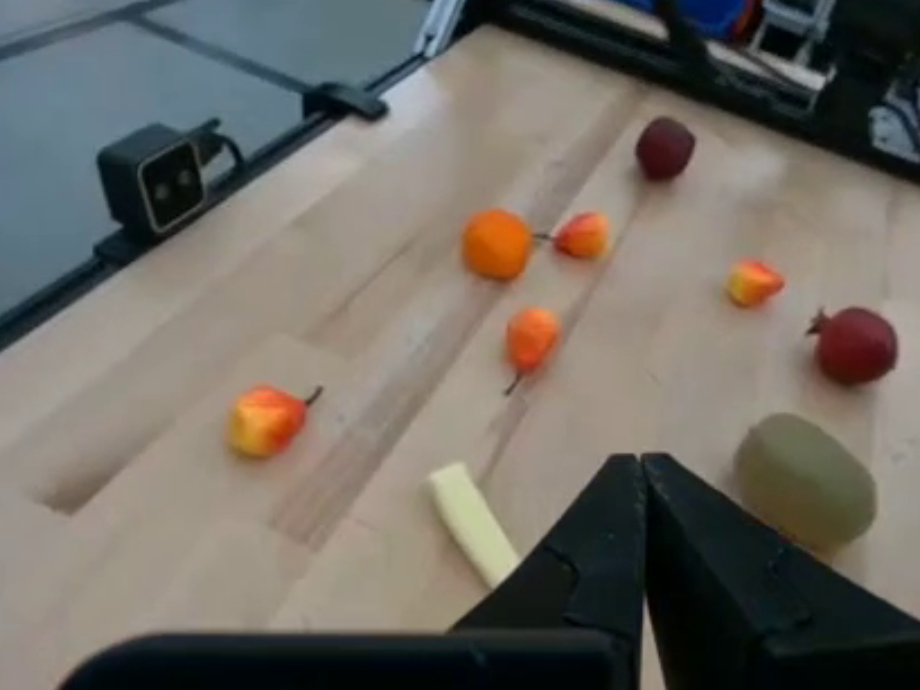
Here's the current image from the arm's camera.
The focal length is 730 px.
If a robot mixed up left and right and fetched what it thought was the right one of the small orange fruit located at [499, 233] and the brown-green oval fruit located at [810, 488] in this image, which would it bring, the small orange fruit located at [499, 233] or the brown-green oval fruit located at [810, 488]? the small orange fruit
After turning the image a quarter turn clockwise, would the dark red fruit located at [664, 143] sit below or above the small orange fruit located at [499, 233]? below
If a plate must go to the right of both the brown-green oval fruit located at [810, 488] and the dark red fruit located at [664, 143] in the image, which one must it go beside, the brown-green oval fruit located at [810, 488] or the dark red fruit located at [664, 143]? the brown-green oval fruit
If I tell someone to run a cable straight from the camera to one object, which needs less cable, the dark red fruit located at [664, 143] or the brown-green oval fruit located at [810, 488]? the brown-green oval fruit
